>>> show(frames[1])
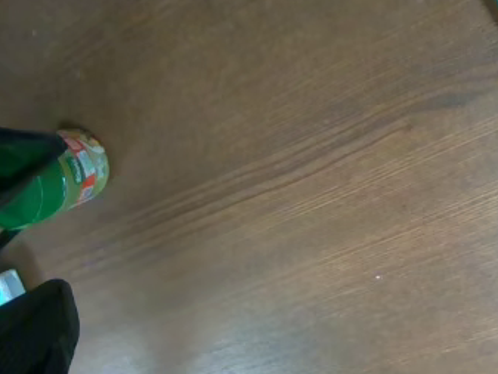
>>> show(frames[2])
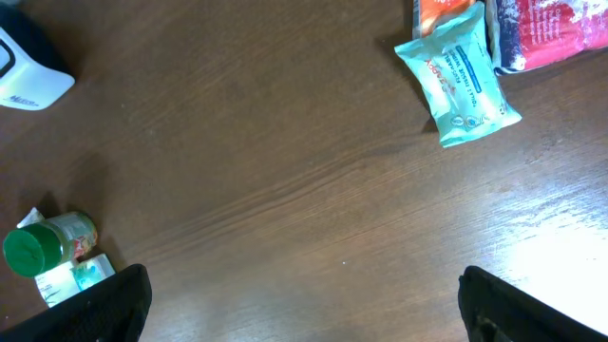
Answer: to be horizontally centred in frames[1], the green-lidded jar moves right.
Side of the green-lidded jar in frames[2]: left.
